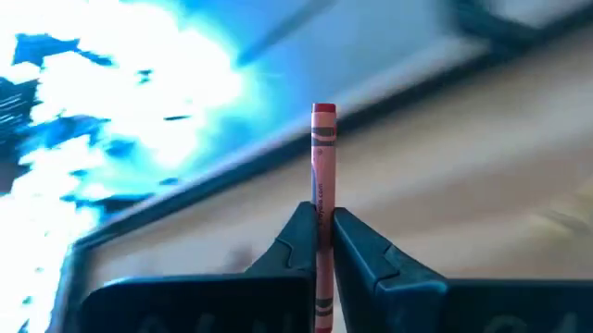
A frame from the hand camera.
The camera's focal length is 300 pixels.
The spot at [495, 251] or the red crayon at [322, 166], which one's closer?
The red crayon at [322, 166]
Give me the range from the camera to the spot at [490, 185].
20.2 cm
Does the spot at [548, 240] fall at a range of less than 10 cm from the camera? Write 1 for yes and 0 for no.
0
